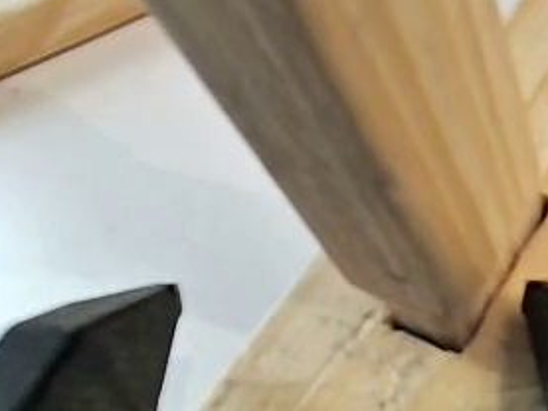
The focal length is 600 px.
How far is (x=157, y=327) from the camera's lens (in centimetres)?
9.0

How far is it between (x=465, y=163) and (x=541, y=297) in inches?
0.99

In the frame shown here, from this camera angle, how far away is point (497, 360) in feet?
0.29

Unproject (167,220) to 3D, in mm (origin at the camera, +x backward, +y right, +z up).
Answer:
(-155, -27, -4)

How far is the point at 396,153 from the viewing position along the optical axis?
6.6 centimetres

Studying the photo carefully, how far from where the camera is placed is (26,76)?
21.7 cm

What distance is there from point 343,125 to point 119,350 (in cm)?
4.2

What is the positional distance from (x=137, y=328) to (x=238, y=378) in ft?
0.08

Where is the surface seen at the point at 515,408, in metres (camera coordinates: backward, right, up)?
(-0.084, 0.036, -0.030)

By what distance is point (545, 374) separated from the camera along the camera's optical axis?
0.275 ft

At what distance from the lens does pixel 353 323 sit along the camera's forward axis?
0.330ft

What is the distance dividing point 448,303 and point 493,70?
3.4 centimetres

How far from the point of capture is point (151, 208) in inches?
6.27

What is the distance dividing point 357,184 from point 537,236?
0.163ft

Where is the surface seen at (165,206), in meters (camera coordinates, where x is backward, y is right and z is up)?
(-0.158, -0.028, -0.001)

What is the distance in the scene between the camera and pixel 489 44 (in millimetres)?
77

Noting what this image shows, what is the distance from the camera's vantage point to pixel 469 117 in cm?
7.8
